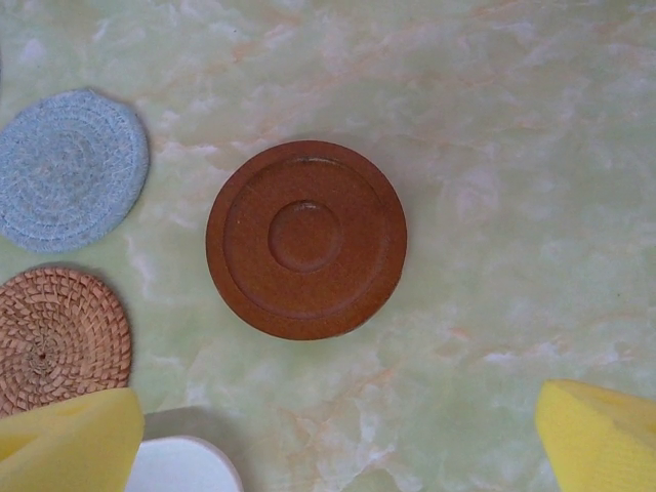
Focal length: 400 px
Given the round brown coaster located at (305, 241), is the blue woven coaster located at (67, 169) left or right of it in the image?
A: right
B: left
B

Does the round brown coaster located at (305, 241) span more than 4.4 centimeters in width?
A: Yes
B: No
A

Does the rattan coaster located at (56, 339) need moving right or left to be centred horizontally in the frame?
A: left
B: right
B

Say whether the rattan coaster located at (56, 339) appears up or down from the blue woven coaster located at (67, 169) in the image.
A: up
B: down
B

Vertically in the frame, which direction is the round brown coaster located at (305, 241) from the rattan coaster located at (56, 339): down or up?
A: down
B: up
B

